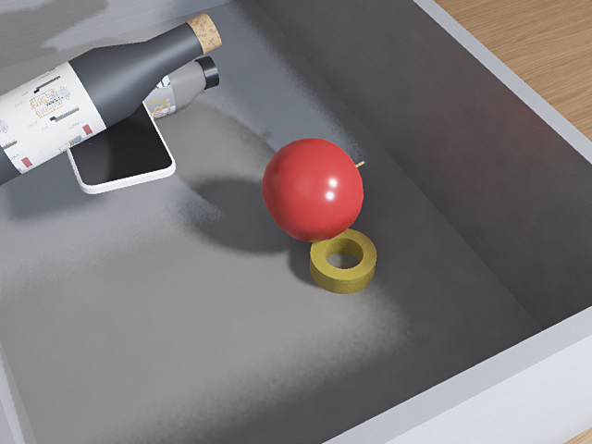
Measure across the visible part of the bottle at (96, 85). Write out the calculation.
Physical size ~ 5.9 cm
Opposite edges: (80, 55), (116, 122)
Size in the image = sqrt((116 - 80)**2 + (122 - 55)**2) = 76 px
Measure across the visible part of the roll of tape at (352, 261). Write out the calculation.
Physical size ~ 5.2 cm
Opposite edges: (310, 261), (376, 261)
Size in the image = 376 - 310 = 66 px
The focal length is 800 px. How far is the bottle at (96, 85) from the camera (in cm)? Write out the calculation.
Distance from the camera = focal length * physical size / size in the image = 800 * 5.9 / 76 = 62.1 cm
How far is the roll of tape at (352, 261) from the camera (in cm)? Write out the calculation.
Distance from the camera = focal length * physical size / size in the image = 800 * 5.2 / 66 = 63.0 cm
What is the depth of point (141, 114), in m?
0.679
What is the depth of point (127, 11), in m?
0.846
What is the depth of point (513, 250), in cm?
62.2
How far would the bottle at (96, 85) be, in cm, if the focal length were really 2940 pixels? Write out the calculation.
Distance from the camera = focal length * physical size / size in the image = 2940 * 5.9 / 76 = 228.2 cm
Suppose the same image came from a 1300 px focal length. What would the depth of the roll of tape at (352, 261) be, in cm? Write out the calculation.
Distance from the camera = focal length * physical size / size in the image = 1300 * 5.2 / 66 = 102.4 cm
